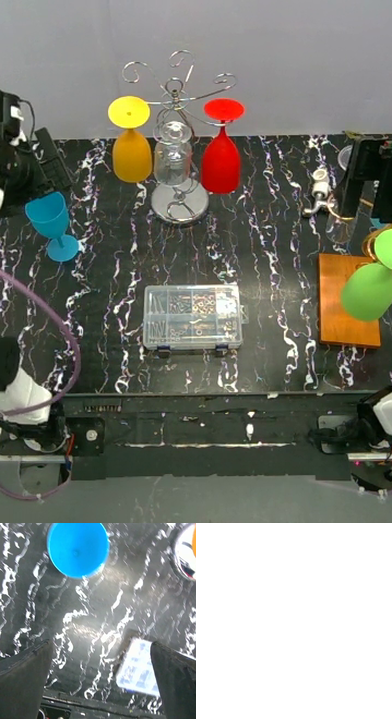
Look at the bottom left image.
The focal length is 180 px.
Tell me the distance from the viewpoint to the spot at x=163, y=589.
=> 0.447 m
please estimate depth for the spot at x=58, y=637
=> 0.441 m
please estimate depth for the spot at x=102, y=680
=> 0.491 m
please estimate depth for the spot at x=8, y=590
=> 0.396 m
